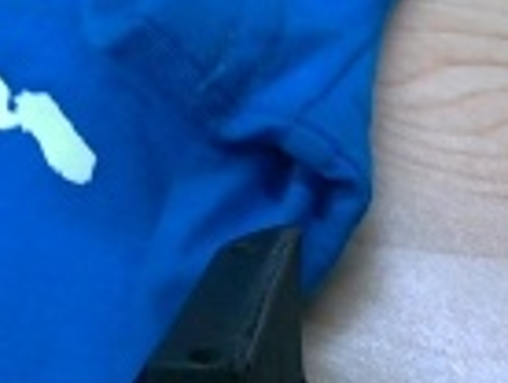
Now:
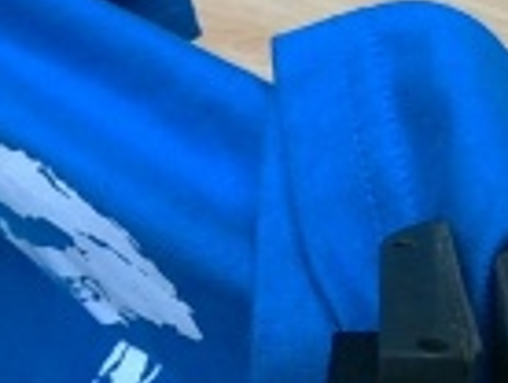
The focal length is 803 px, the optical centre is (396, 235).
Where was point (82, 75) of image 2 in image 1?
out of view
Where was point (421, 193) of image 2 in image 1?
moved
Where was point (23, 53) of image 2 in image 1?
out of view
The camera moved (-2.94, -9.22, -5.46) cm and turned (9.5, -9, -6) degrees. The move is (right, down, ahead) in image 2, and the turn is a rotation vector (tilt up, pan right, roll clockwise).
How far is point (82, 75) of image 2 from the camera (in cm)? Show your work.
Match in image 1: out of view, so can't triangulate
Estimated depth ≈ 15.2 cm
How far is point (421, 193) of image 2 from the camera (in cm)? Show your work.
Match in image 1: it moved, so can't triangulate
Estimated depth ≈ 10.0 cm
